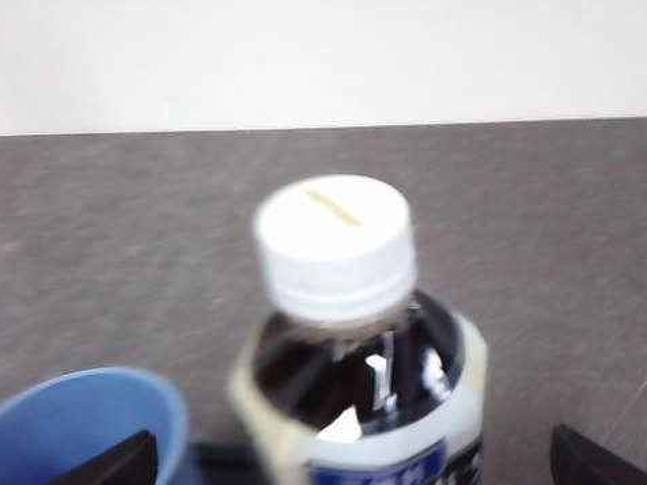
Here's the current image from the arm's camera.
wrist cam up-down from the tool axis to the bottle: up 10mm
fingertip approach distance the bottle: 6mm
